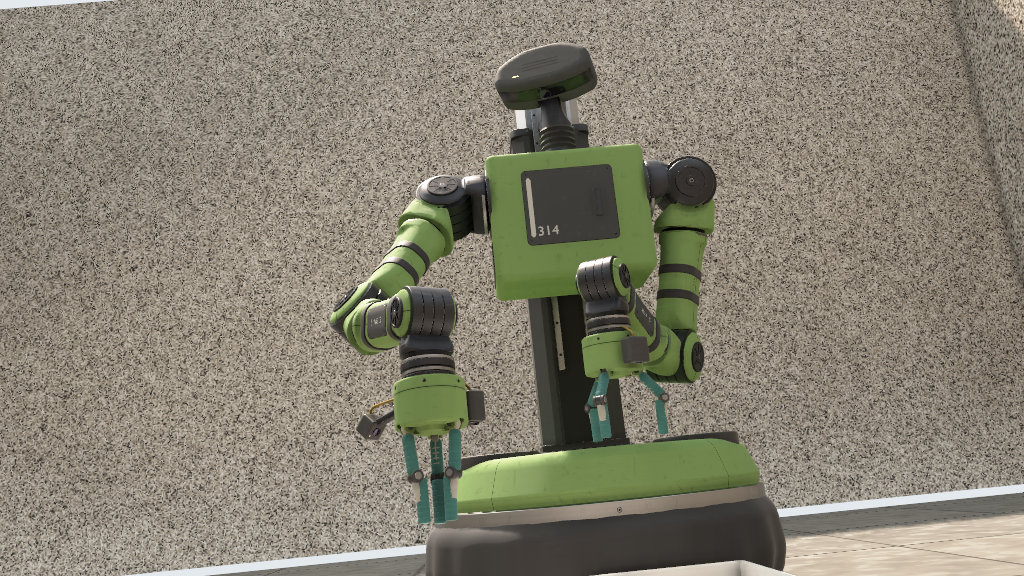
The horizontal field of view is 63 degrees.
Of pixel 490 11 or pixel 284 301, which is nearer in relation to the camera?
pixel 284 301

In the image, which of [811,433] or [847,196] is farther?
[847,196]

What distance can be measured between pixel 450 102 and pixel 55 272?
6.188 ft

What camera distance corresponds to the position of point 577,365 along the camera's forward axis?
60.11 inches

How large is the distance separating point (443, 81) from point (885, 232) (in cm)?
210.9

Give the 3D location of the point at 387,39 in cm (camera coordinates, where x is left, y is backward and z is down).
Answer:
(58.4, -388.3, -116.5)

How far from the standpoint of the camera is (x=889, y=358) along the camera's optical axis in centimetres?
355.5

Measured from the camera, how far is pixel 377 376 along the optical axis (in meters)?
3.511

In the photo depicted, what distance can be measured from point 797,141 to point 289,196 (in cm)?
231.4

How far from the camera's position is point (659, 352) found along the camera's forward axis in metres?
1.305

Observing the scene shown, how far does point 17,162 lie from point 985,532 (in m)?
3.927

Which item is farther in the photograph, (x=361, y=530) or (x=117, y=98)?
(x=117, y=98)

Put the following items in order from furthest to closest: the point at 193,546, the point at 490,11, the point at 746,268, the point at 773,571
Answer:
the point at 490,11 → the point at 746,268 → the point at 193,546 → the point at 773,571

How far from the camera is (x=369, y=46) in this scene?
152.49 inches

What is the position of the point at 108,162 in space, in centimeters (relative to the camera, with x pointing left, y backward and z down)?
(181.4, -372.3, -56.4)

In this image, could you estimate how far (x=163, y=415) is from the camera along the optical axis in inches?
136.32

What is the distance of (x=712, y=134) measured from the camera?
378.9 cm

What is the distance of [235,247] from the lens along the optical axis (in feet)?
11.932

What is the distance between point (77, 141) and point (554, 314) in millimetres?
3086

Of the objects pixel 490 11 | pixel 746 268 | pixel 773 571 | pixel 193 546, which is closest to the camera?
pixel 773 571

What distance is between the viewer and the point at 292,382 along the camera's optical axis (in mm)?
3501

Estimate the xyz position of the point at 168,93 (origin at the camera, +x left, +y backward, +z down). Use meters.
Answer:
(1.578, -3.805, -0.894)

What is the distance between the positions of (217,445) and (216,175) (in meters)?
1.195
